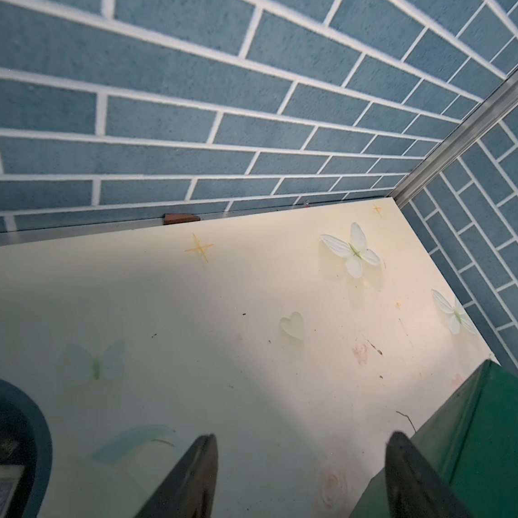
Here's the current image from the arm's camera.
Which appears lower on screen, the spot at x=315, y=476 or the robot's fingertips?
The spot at x=315, y=476.
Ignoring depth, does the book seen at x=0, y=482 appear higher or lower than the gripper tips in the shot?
Lower.
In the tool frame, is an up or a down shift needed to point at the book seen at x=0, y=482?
Down.
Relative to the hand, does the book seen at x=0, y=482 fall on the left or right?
Left.
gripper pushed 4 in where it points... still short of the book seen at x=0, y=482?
No.
